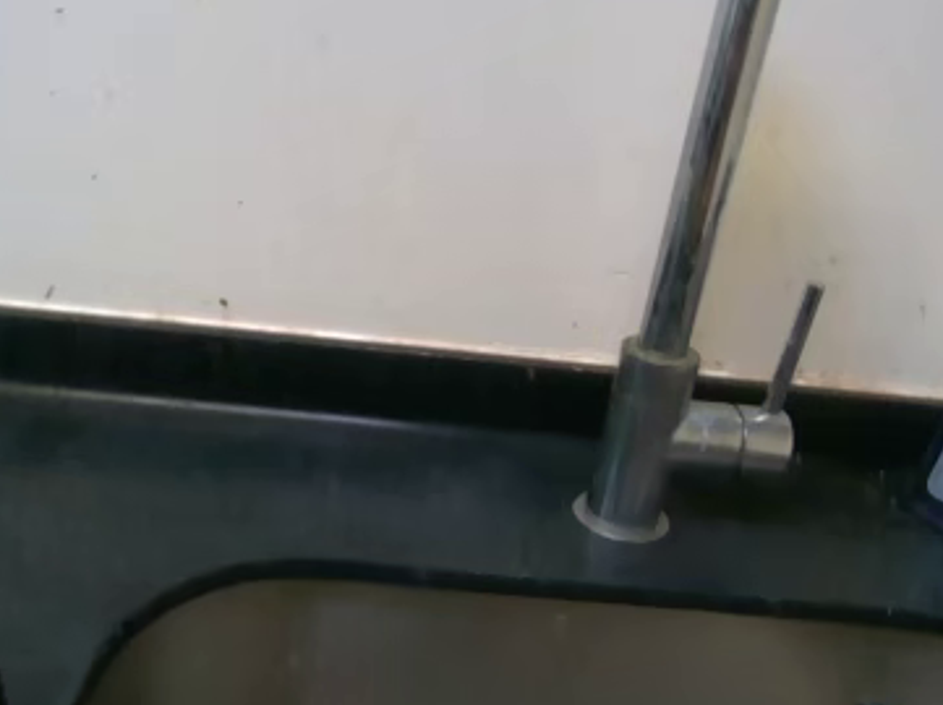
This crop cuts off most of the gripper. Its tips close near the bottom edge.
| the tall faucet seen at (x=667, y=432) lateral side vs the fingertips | Right |
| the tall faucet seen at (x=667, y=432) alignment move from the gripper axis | Right by 110 millimeters and down by 118 millimeters |
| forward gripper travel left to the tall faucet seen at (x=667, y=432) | 281 millimeters |
